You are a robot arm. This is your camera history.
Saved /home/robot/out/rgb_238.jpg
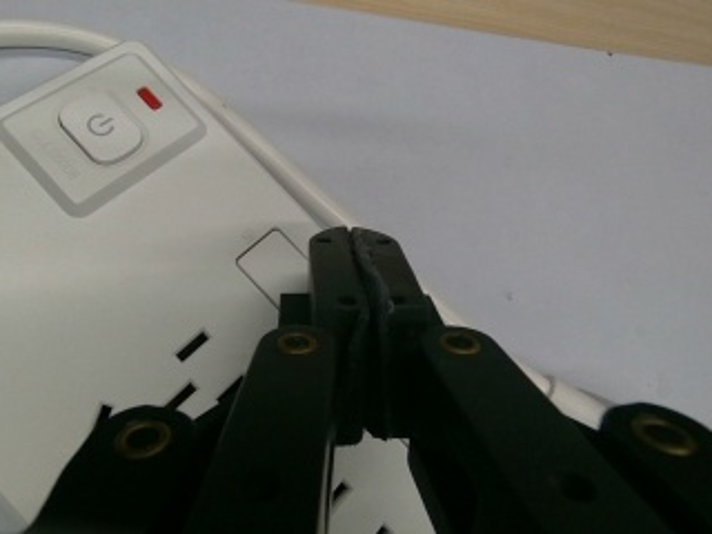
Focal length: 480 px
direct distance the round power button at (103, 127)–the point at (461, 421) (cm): 9.8
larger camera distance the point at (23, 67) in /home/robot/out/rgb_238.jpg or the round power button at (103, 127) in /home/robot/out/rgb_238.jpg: point at (23, 67) in /home/robot/out/rgb_238.jpg
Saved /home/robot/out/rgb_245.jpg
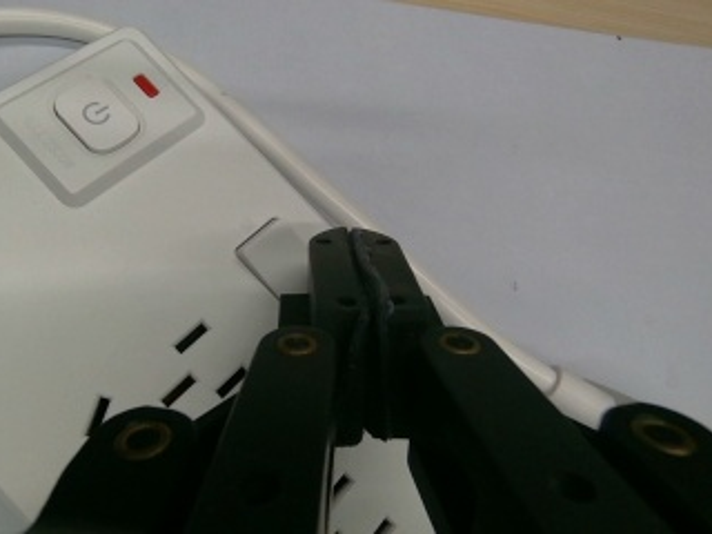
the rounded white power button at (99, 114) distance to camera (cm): 10.4
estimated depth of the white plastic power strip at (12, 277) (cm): 9.1
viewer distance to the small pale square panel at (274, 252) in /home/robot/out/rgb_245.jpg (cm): 10.9
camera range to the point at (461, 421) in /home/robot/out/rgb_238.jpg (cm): 6.2
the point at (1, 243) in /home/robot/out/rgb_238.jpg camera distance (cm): 9.3
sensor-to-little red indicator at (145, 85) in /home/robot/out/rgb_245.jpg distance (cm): 11.0
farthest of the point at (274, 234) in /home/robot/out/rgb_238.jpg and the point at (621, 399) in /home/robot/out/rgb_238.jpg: point at (621, 399) in /home/robot/out/rgb_238.jpg
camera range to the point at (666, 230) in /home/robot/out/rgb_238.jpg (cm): 19.6
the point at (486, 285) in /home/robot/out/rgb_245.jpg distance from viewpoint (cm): 15.6
